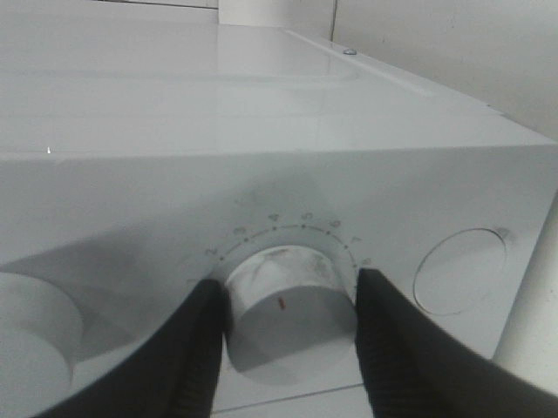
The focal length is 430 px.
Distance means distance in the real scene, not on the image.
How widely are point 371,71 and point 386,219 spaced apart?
0.376 feet

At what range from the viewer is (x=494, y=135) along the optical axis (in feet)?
0.448

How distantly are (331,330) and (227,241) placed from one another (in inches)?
1.41

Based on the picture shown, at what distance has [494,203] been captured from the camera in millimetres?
134

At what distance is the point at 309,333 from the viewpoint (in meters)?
0.112

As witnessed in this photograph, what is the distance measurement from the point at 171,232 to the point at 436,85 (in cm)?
15.0

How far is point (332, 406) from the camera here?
0.159 m

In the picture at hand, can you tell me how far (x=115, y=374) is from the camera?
0.074 m

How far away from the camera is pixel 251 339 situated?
0.110 m

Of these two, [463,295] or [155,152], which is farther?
[463,295]

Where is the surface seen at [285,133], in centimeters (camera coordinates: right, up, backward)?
(0.2, 1.7, -12.1)

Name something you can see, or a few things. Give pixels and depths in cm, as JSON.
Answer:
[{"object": "round recessed button", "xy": [459, 270], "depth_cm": 14.3}]

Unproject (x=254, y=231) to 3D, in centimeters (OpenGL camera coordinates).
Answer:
(-0.7, -1.0, -11.8)

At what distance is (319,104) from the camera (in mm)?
150

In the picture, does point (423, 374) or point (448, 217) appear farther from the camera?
point (448, 217)

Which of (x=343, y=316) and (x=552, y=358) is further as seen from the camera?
(x=552, y=358)

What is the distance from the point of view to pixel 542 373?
17.0 centimetres

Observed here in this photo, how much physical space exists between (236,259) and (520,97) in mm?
135
